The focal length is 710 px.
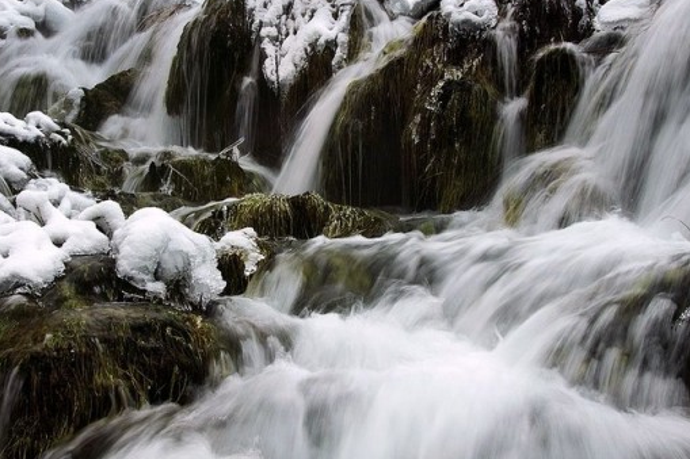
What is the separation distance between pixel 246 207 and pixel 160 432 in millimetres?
2764

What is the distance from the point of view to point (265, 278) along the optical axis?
4.94 m

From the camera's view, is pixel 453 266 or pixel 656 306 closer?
pixel 656 306

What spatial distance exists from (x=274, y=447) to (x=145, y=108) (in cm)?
705

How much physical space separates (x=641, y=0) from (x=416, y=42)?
2.11 metres

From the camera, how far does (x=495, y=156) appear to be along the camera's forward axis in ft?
21.5

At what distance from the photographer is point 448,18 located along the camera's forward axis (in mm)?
7078

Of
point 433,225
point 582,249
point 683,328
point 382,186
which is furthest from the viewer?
point 382,186

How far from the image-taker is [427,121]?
6699mm

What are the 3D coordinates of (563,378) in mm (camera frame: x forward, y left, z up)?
(3386, -1030, -704)

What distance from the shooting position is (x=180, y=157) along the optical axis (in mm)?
7531

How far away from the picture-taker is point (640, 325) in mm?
3346

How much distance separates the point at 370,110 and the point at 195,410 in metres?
4.35

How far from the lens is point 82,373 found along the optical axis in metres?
3.38

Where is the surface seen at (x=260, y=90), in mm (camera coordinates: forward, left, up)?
(8539, 1016, 1687)

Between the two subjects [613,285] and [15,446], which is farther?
[613,285]

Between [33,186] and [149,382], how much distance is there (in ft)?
9.26

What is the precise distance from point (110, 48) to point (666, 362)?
10.4 m

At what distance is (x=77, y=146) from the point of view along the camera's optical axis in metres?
6.95

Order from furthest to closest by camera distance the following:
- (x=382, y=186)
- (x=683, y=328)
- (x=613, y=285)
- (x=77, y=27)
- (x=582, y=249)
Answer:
1. (x=77, y=27)
2. (x=382, y=186)
3. (x=582, y=249)
4. (x=613, y=285)
5. (x=683, y=328)

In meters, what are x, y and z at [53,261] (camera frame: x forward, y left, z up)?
(4.11, 1.71, -0.19)

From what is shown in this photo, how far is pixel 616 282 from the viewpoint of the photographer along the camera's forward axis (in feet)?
12.5

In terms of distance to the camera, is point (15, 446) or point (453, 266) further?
point (453, 266)
